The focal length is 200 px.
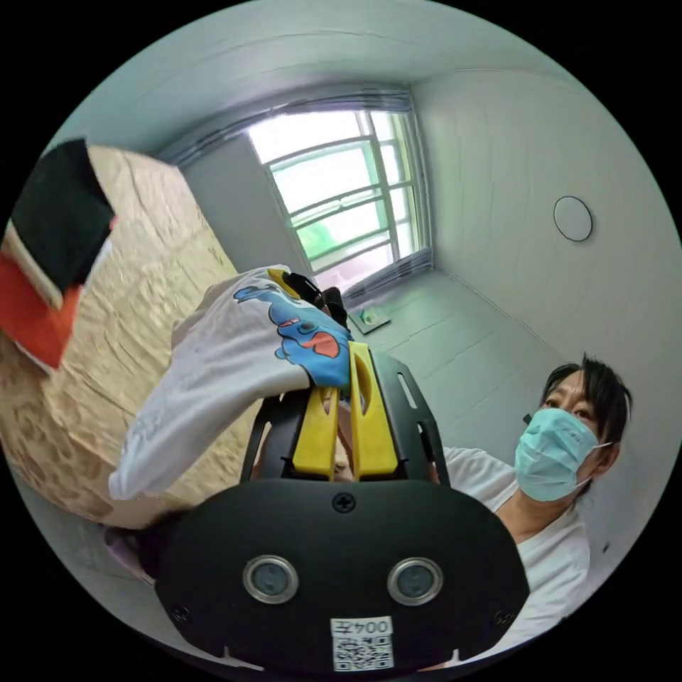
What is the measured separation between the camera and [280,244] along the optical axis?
159.64 inches

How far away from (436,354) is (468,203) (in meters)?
3.708

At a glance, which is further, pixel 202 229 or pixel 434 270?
pixel 434 270

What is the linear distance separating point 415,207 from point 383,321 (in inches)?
138.25

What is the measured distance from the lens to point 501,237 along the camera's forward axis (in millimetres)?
3175

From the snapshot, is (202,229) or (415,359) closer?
(202,229)

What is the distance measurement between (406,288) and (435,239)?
1.857 meters

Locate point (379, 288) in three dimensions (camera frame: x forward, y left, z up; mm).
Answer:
(5836, -1085, 1819)

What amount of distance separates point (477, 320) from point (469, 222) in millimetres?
2503

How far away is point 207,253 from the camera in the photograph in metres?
1.729

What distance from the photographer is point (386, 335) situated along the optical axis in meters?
4.904

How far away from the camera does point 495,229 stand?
319.5 centimetres

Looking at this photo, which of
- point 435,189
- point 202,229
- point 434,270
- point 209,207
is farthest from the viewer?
point 434,270

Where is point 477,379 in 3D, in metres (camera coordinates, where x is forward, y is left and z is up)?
(3.617, -2.788, -0.631)

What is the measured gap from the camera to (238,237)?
3547 millimetres

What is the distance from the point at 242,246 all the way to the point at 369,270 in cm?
357.3

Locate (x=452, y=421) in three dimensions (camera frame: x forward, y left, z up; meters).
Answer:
(3.276, -2.029, -1.354)

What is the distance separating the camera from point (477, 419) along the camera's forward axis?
3.144 m

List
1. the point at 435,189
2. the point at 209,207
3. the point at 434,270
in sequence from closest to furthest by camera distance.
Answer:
the point at 209,207
the point at 435,189
the point at 434,270

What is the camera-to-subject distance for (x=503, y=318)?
423.4cm

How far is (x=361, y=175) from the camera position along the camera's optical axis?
3685 mm

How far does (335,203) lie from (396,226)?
1.963 meters
